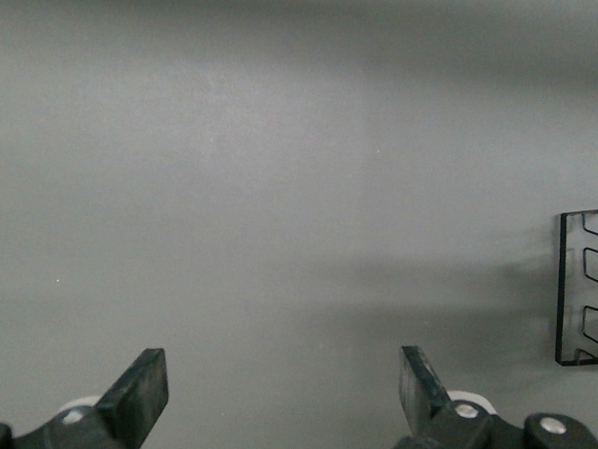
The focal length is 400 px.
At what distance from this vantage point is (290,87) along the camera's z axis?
539 mm

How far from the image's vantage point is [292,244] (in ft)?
1.862

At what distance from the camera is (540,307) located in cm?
57.1

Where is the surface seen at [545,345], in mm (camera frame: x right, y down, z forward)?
(366, 179, 578)

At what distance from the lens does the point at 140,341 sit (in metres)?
0.593

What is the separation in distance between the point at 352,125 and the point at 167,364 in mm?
439

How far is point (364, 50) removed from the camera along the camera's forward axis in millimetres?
529

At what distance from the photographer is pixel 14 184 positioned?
1.856ft

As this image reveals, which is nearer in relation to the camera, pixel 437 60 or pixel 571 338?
pixel 437 60

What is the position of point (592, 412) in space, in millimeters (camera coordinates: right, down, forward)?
(444, 285, 591)

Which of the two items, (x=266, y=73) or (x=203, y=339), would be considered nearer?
(x=266, y=73)

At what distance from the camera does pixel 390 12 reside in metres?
0.522

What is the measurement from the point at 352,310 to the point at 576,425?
48.9 centimetres

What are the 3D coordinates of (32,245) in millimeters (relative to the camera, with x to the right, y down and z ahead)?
(-381, 30, 577)

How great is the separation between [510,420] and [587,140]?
1.392 feet

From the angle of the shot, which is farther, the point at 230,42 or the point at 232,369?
the point at 232,369

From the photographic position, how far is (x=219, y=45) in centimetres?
53.4

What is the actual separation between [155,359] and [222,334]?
465 mm

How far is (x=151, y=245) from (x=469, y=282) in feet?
1.507

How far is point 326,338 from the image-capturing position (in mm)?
585

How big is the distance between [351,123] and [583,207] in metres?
0.350
